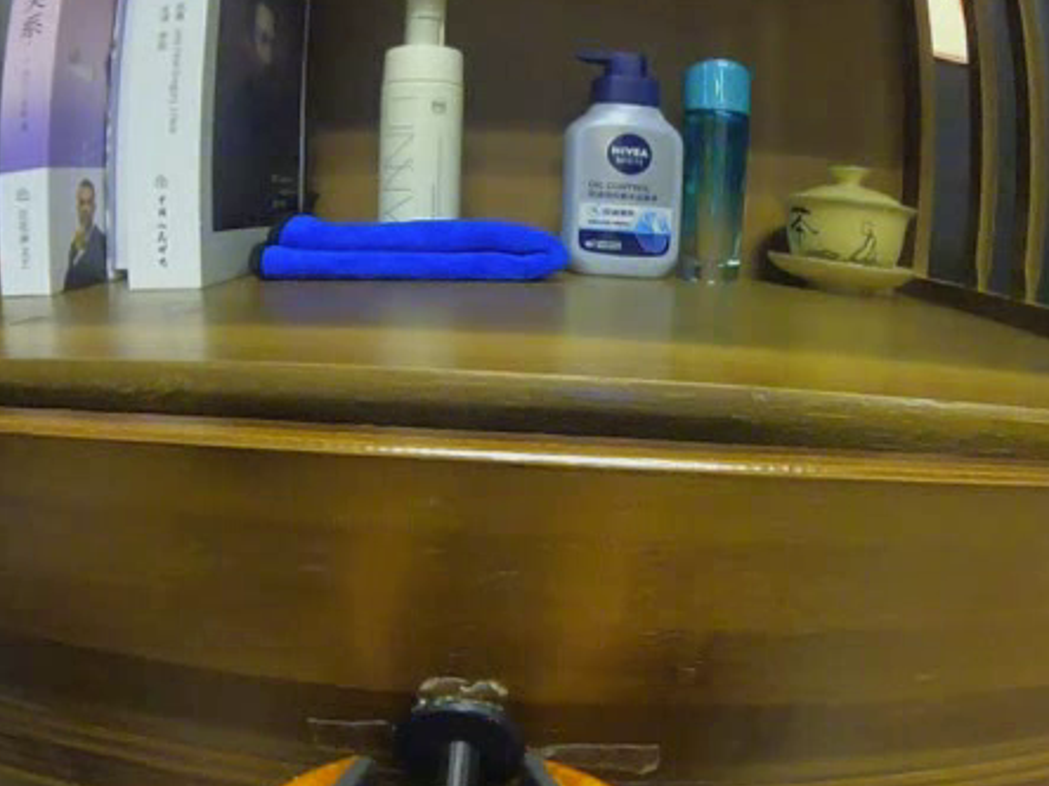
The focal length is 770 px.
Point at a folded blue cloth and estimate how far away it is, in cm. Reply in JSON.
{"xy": [412, 249], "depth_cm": 32.9}
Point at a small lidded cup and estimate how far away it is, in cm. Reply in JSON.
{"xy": [846, 227], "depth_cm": 37.4}
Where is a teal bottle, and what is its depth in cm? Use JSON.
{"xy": [714, 164], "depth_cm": 36.2}
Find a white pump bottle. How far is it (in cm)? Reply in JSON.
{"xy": [421, 97], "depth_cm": 35.7}
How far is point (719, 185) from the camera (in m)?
0.367
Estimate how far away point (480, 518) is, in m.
0.144
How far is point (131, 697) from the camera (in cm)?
16.9
